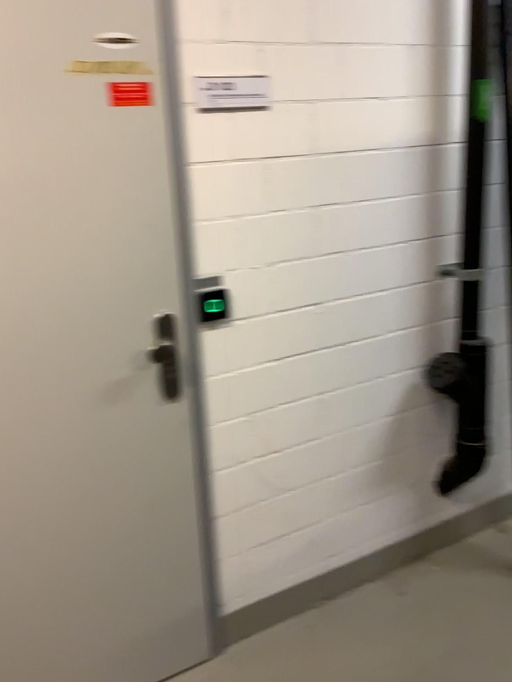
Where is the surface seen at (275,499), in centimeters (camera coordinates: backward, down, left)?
(-212, 49, -6)

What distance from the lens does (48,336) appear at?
1634 mm

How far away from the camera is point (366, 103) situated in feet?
6.38

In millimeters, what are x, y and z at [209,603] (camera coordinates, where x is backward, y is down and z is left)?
(-2073, 793, 141)

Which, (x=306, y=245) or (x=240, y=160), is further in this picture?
(x=306, y=245)

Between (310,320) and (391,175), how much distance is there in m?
0.51

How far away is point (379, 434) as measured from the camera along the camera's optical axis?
2274 mm

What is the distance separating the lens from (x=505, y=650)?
2085 mm

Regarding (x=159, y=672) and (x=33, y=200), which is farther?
(x=159, y=672)

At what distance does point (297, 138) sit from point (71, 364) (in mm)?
870

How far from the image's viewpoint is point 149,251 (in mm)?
1710

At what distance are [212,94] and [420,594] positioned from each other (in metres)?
1.77

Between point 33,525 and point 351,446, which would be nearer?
point 33,525

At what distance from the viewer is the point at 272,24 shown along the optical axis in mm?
1742

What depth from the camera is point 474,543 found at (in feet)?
8.47

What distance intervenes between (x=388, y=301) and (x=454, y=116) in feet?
2.06

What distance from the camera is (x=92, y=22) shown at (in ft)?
4.95

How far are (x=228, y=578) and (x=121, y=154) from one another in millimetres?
1299

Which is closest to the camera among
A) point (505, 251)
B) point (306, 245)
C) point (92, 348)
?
point (92, 348)

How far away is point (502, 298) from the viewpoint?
2214 mm

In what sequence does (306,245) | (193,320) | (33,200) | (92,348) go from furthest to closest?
(306,245), (193,320), (92,348), (33,200)

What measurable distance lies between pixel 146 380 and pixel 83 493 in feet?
1.09

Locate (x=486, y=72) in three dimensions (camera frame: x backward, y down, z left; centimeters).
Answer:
(-208, -84, -72)
